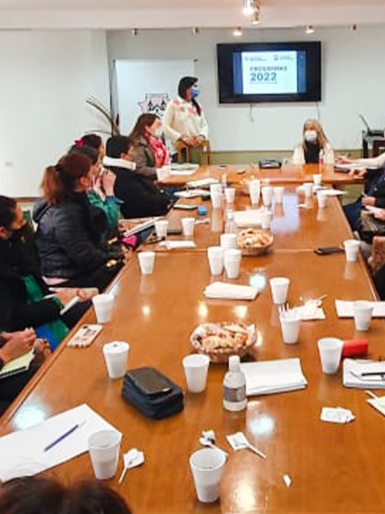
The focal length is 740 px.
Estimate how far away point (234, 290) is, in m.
2.885
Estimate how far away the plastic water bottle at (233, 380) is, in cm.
188.3
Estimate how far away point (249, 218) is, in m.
4.477
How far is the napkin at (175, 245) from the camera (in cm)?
382.2
